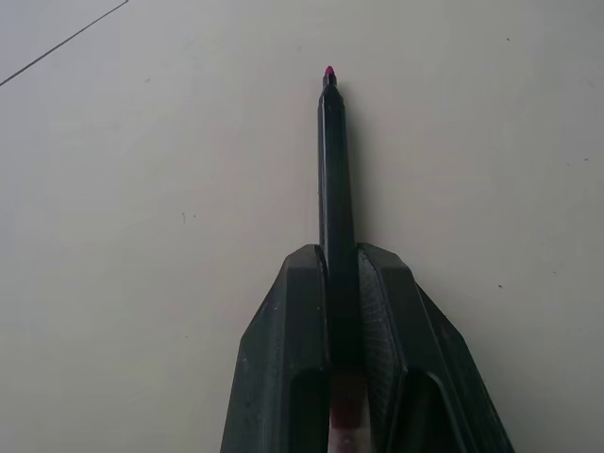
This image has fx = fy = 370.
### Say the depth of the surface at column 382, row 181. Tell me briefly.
Around 11.2 cm.

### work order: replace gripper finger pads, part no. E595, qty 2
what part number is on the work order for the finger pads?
the part number is E595.

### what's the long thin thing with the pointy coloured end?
a marker pen

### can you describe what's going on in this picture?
a dark gripper is holding a slim black marker with a pinkish-red tip, pointing away from the camera. below it is a plain, pale surface with a few small specks and a thin dark line in the top left corner.

